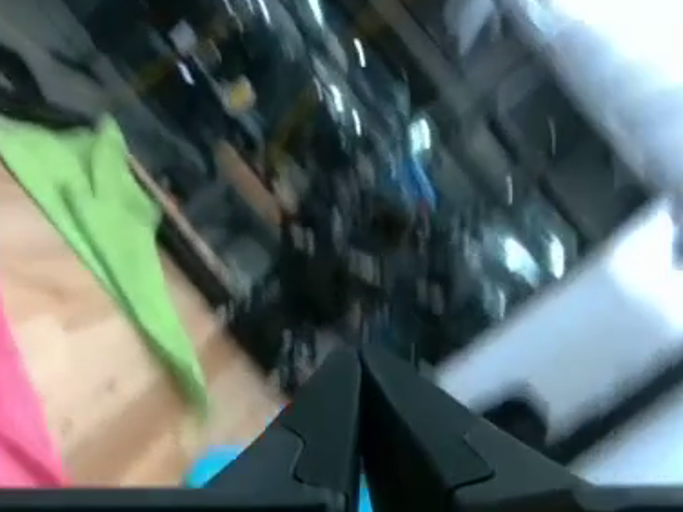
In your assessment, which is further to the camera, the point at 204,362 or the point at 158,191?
the point at 158,191

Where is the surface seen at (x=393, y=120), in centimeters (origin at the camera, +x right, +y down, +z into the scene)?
(31.2, -83.5, 368.3)

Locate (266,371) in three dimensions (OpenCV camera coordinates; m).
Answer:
(-0.099, 0.150, 0.757)

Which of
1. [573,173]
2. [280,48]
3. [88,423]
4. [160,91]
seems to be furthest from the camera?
[160,91]

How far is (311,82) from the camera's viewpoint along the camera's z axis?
3.805 metres

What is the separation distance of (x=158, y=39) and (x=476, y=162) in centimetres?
240.4

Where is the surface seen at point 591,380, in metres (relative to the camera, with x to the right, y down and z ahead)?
(1.316, 0.660, 3.188)

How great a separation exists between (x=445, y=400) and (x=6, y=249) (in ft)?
1.490

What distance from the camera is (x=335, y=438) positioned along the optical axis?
6.8cm

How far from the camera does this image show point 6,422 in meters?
0.317

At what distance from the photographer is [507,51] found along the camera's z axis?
11.349 ft

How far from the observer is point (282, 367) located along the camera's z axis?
2.499 feet

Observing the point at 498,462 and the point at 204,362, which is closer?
the point at 498,462

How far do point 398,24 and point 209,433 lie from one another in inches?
137.20

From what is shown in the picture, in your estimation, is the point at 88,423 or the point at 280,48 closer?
the point at 88,423

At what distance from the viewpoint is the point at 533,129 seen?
3501mm

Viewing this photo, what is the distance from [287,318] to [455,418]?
0.700 metres

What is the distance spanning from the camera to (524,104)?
11.447 feet

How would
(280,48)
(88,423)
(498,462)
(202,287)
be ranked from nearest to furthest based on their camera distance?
(498,462), (88,423), (202,287), (280,48)

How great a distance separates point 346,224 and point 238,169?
4.805 ft

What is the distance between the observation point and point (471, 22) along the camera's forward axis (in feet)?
11.460

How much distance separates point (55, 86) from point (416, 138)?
2280 millimetres

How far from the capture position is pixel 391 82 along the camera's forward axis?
3665 mm
